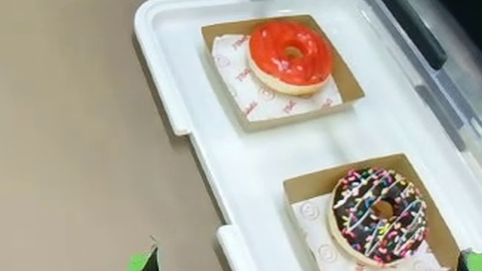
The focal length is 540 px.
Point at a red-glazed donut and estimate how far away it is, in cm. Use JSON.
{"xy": [288, 57], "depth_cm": 56.9}
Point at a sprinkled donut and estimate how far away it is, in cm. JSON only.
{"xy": [377, 212], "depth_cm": 47.3}
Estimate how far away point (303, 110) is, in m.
0.549
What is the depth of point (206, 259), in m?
0.440
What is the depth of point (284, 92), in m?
0.551
